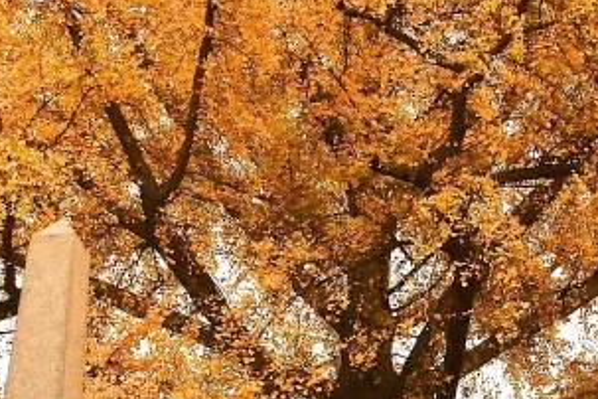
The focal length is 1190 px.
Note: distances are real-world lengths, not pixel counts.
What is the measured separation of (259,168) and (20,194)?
3.04 metres

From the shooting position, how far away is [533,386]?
1440 centimetres

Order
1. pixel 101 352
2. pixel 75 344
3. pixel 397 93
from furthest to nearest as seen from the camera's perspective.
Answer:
pixel 397 93
pixel 101 352
pixel 75 344

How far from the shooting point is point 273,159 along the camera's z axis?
1240cm

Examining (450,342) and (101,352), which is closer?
(101,352)

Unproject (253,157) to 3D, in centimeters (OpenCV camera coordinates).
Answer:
(-47, -44, 1258)

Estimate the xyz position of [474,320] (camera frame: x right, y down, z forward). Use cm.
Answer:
(188, 130, 1269)

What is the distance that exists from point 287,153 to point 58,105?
2311 mm

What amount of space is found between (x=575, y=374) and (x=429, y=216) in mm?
4757

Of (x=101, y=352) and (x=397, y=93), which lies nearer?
(x=101, y=352)

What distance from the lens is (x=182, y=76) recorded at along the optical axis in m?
11.6

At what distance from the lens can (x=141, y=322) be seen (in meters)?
10.1

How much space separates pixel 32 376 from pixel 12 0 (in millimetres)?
7401

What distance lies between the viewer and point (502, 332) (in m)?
10.8

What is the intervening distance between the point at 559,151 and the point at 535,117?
558 millimetres

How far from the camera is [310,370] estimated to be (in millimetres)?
10757

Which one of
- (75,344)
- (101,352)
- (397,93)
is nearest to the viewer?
(75,344)

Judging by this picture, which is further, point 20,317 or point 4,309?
point 4,309

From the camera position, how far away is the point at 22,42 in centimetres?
1144

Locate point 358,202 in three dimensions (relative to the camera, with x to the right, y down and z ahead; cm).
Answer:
(59, 3, 1195)

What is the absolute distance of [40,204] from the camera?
10.6 m

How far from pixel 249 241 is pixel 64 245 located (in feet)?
19.9

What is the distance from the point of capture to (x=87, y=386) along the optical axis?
30.5ft
